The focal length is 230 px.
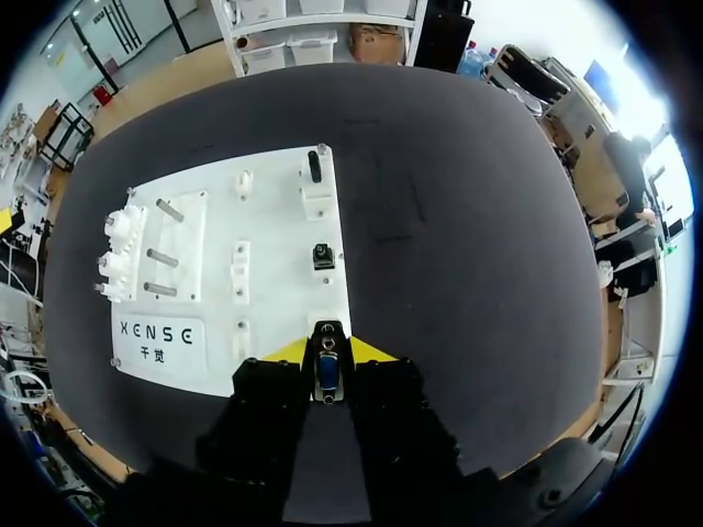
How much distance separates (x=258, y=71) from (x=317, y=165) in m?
1.453

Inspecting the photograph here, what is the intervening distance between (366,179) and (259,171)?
0.114 metres

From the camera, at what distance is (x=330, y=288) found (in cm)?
19.7

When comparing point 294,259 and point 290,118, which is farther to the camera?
point 290,118

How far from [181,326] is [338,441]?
186 millimetres

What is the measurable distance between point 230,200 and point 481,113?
1.313 feet

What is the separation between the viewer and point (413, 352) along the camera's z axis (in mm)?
189

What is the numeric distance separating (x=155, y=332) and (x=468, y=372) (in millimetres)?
323

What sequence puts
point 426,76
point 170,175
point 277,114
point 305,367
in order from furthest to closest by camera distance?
point 426,76 → point 277,114 → point 170,175 → point 305,367

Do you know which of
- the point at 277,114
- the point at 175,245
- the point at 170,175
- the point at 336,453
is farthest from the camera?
the point at 277,114

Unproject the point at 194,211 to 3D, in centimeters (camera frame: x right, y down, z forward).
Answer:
(-15.2, -4.8, 21.1)

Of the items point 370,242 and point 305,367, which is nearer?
point 305,367

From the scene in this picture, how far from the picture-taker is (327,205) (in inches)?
8.10

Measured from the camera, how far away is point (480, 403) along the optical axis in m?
0.173

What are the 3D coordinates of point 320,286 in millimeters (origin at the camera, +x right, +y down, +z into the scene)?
(-15, 25, 198)

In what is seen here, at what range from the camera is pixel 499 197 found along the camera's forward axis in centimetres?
23.4

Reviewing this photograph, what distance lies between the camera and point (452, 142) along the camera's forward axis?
25.5 centimetres

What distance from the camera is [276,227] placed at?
0.694ft

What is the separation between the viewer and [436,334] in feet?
0.637

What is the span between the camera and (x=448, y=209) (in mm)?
228

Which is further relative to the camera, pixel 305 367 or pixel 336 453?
pixel 336 453

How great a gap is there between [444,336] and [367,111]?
0.936 feet

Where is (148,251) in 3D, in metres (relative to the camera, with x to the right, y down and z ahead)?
(-0.166, -0.004, 0.154)
